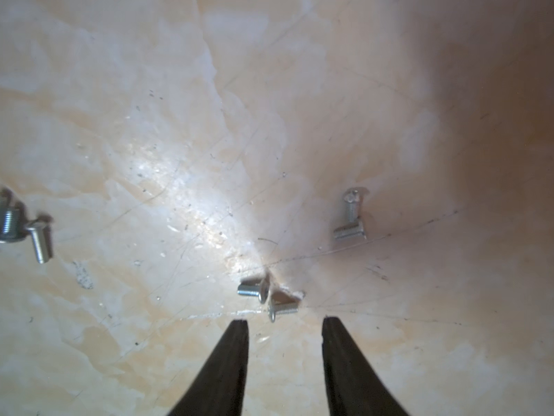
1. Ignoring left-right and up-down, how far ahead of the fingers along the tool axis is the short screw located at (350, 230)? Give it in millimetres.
Around 42mm to go.
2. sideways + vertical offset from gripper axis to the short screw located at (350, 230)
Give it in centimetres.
You'd move 3.6cm right and 2.2cm up.
